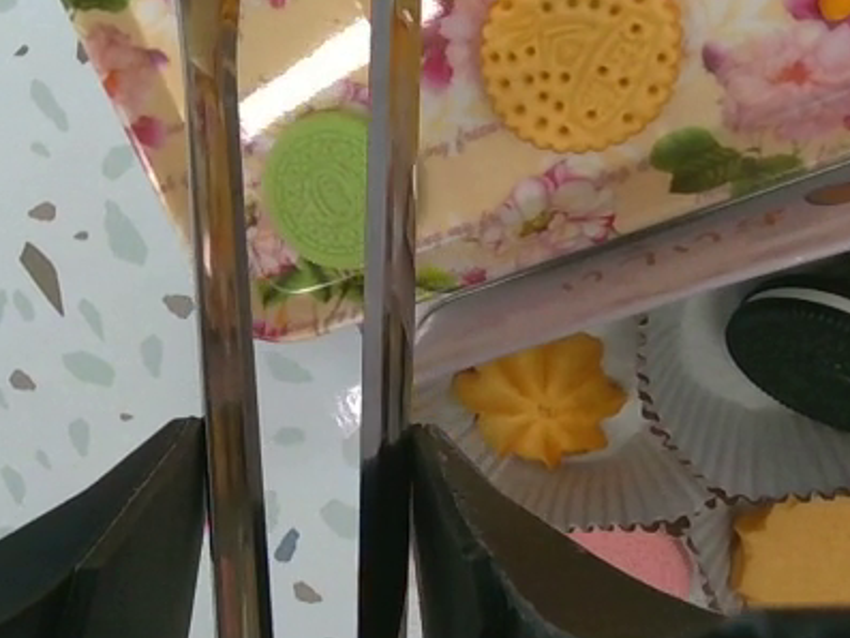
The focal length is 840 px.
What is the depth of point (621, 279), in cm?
19.1
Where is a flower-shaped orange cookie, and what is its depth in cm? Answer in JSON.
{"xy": [540, 401], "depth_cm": 22.4}
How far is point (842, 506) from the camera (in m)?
0.210
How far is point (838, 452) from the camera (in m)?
0.200
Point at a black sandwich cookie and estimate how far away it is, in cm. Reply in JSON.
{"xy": [831, 347], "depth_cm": 18.0}
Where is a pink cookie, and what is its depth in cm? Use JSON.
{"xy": [654, 559], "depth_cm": 23.4}
